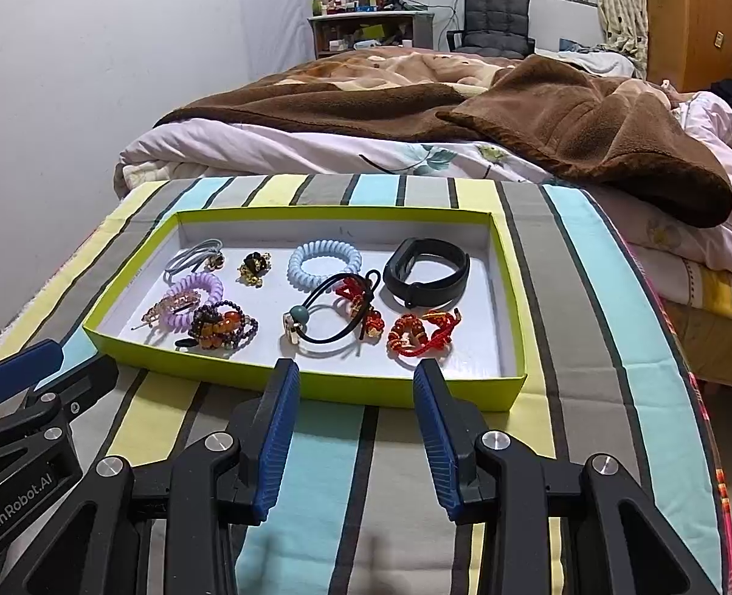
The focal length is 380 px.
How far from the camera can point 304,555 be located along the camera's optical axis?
5.47 inches

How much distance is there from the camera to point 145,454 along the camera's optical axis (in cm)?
17.4

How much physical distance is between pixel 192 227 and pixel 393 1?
230.9 centimetres

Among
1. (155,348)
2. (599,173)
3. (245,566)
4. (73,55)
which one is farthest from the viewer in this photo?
(73,55)

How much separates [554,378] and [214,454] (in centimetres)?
19.3

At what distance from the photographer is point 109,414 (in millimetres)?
193

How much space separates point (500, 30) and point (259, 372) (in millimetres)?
2542

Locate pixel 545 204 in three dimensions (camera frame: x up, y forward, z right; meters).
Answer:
(0.092, 0.341, 0.183)

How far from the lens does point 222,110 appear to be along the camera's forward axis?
2.159ft

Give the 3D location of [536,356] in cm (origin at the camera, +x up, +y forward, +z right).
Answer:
(-3.7, 21.4, 10.6)

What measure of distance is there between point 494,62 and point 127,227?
1389mm

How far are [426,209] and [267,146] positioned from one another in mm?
422

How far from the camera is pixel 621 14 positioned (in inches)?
53.58

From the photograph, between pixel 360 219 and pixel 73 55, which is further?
pixel 73 55

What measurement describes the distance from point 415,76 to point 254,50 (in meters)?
1.194

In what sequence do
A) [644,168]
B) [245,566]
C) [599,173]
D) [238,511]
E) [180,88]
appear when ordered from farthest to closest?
[180,88] > [599,173] > [644,168] > [245,566] > [238,511]

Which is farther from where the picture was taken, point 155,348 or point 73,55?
point 73,55

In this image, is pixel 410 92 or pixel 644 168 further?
pixel 410 92

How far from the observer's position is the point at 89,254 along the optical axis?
1.072ft

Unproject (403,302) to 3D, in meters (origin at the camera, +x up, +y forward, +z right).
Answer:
(-0.004, 0.251, 0.025)

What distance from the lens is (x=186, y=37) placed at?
1.209 m

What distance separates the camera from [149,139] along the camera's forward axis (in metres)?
0.636

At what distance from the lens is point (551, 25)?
173.6 centimetres
